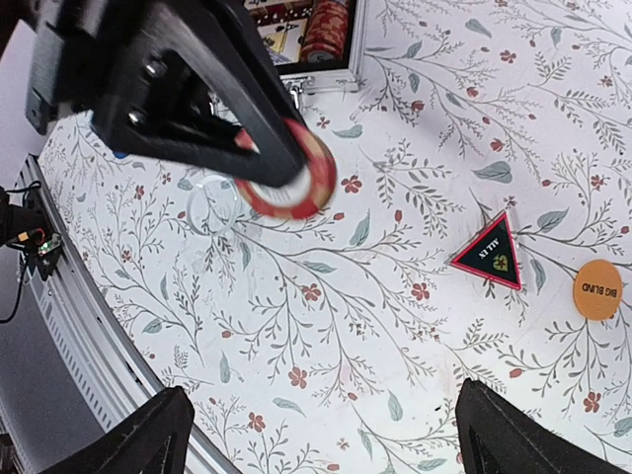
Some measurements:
Am I closer to the triangular token located at column 488, row 257 or to the orange round token located at column 597, row 288?
triangular token

